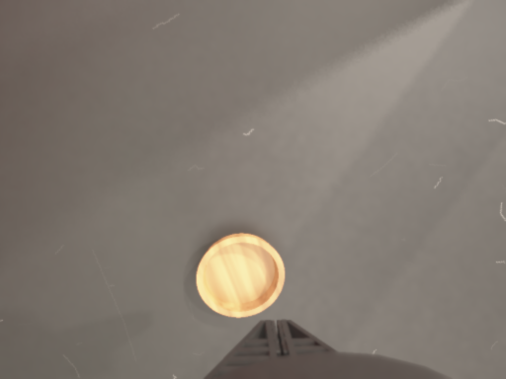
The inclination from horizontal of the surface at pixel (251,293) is 0 degrees.
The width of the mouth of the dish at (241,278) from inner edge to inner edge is 4.5 cm.
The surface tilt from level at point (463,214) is 0 degrees.
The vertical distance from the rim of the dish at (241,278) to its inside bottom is 0.7 cm.
